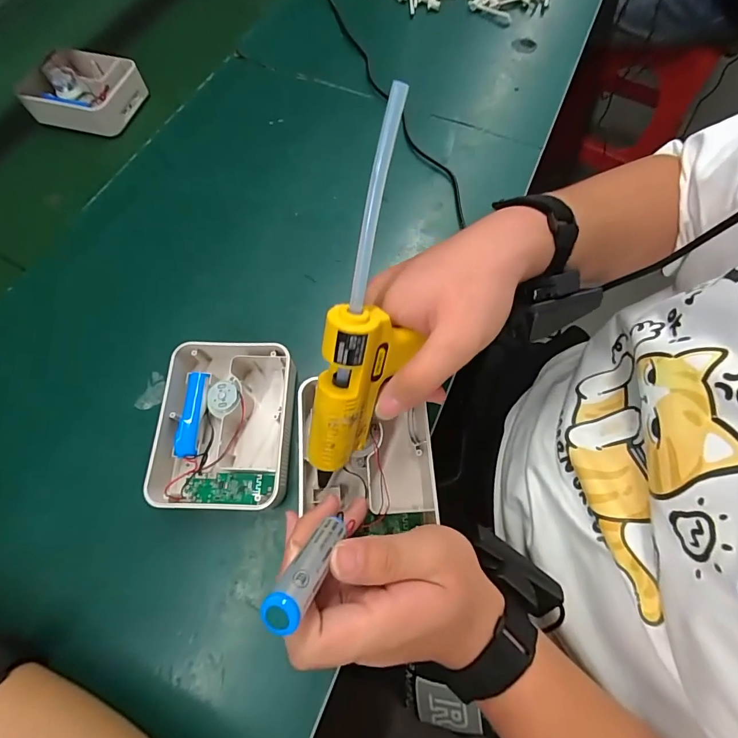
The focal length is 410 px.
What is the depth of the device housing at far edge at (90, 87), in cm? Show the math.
Endpoints: (21, 81), (143, 105)
Physical size: about 15.8 cm
Size in the image = sqrt((143 - 21)^2 + (105 - 81)^2) = 124 px
Distance = focal length * physical size / size in the image = 410 * 15.8 / 124 = 52.2 cm
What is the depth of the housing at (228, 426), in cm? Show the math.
Endpoints: (218, 342), (218, 509)
Physical size: about 13.7 cm
Size in the image = 509 - 342 = 167 px
Distance = focal length * physical size / size in the image = 410 * 13.7 / 167 = 33.6 cm
